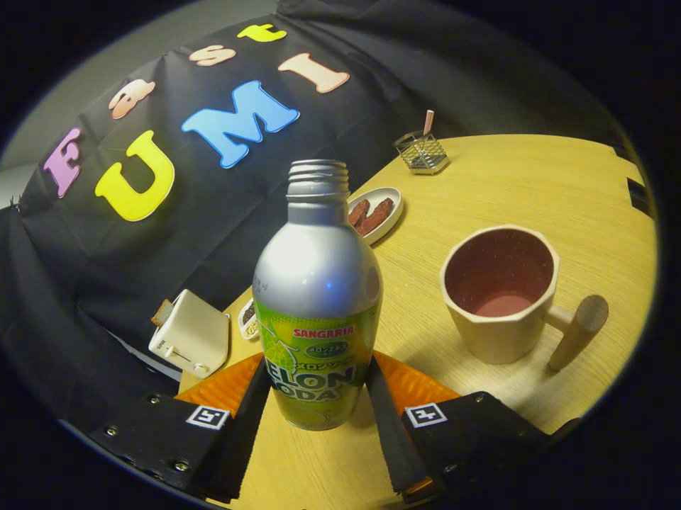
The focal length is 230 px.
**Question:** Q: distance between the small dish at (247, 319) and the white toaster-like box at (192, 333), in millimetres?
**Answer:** I get 124 millimetres.

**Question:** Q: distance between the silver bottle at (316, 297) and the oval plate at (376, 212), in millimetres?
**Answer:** I get 415 millimetres.

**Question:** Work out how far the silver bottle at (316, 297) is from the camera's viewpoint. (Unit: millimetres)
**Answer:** Roughly 84 millimetres from the viewpoint.

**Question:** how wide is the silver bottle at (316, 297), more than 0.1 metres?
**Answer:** No

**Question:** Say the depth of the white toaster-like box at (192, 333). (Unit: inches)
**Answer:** It's roughly 14.5 inches from the lens.

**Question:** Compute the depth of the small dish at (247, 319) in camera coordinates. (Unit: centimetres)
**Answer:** Its depth is about 45.5 centimetres.

